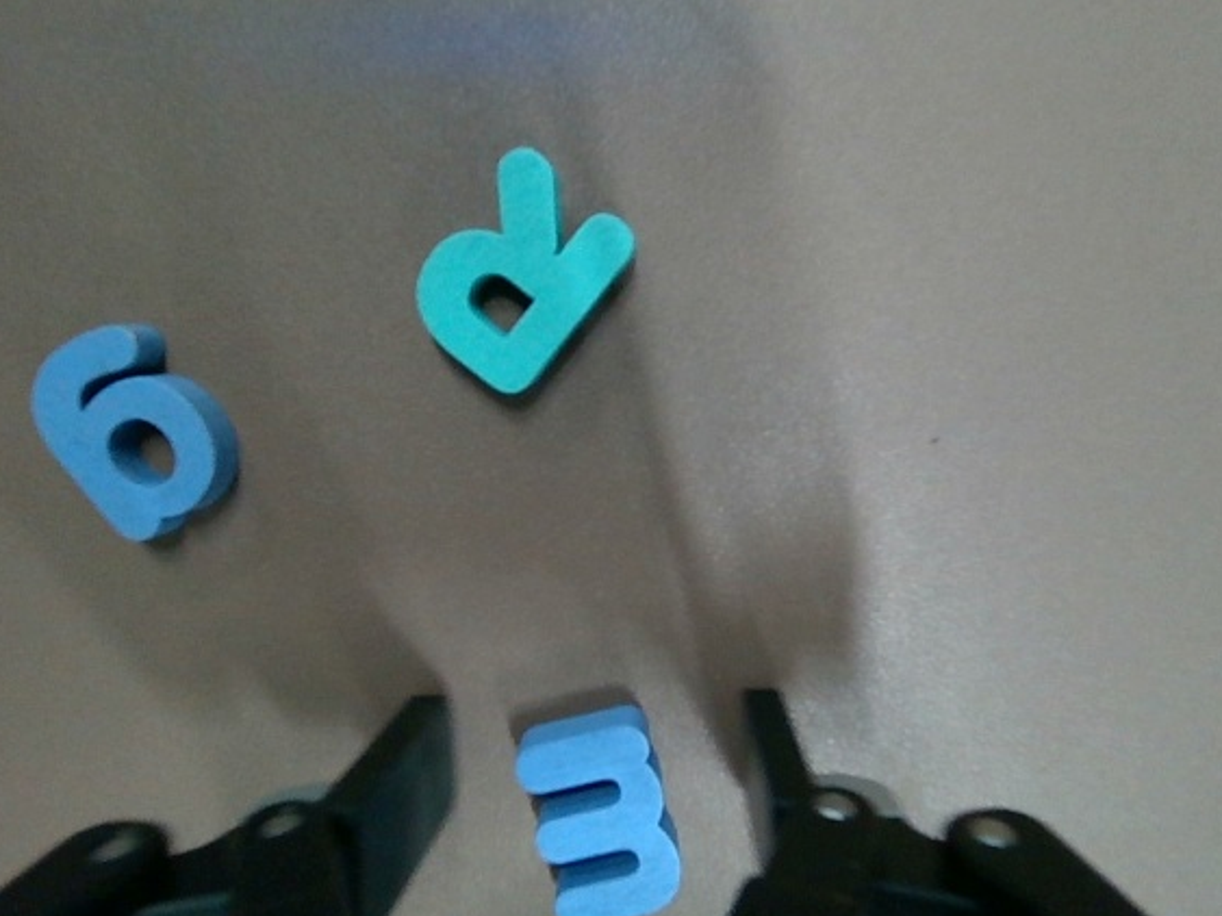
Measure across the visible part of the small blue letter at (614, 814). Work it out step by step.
Physical size ≈ 2.4 cm
Endpoints: (534, 835), (664, 801)
Size in the image = √((664 − 534)² + (835 − 801)²) = 134 px
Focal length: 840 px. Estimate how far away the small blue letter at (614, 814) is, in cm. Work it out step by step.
Depth = focal length × physical size / size in the image = 840 × 2.4 / 134 = 15.0 cm
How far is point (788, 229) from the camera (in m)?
0.142
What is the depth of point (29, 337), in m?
0.141
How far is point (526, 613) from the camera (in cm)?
14.9
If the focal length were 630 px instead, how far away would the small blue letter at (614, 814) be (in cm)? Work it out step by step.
Depth = focal length × physical size / size in the image = 630 × 2.4 / 134 = 11.3 cm
